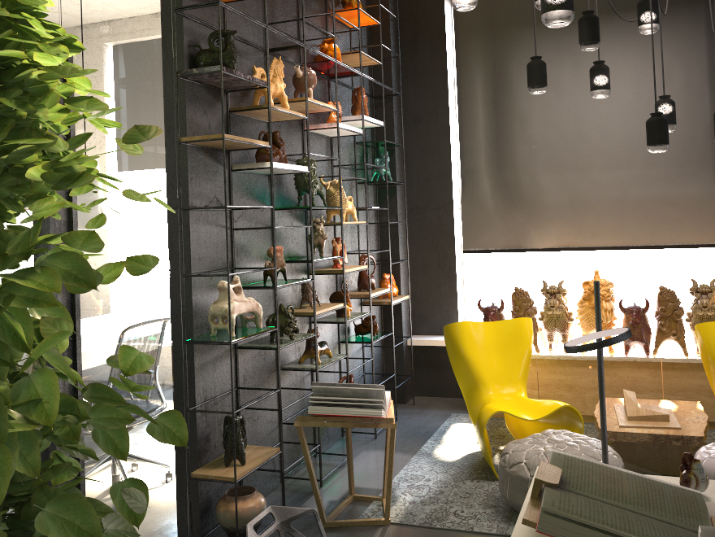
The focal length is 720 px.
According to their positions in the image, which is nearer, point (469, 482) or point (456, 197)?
point (469, 482)

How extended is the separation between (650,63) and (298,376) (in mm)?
3822

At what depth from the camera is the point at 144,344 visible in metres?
3.49

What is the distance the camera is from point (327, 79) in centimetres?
539

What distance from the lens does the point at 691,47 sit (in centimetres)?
568

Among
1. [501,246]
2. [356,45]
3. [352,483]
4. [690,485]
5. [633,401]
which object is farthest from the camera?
[501,246]

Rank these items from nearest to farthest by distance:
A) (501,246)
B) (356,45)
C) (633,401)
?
1. (633,401)
2. (356,45)
3. (501,246)

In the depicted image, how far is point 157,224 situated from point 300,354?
1.68m

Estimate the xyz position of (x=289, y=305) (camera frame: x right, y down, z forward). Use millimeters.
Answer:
(-417, 224, 4467)

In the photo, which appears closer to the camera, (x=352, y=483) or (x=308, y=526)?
(x=308, y=526)

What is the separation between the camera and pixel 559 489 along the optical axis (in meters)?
1.75

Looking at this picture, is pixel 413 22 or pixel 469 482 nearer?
pixel 469 482

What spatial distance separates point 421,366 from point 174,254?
3.51 metres

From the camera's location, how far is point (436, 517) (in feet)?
13.2

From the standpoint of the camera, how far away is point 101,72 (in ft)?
10.4

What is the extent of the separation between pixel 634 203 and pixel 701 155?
0.64 meters

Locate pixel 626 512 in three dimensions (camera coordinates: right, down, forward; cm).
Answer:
(60, 55, 166)

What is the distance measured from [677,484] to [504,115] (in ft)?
15.6

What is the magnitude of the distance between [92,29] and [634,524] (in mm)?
2841

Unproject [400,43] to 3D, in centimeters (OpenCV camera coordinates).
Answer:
(40, -209, 653)

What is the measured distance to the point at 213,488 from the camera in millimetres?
3932

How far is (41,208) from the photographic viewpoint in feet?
3.24

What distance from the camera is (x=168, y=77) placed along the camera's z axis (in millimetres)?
3649
